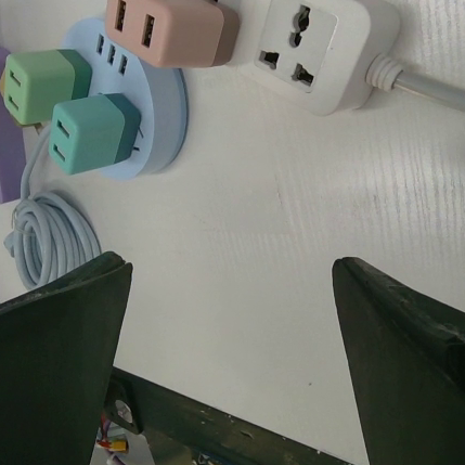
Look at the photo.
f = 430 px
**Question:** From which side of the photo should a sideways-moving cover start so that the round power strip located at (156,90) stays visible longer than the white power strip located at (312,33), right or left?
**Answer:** right

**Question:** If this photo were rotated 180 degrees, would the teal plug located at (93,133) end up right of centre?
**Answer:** yes

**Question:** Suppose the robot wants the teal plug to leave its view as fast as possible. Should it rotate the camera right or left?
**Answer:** right

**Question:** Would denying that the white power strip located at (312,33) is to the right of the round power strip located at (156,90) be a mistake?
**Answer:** yes

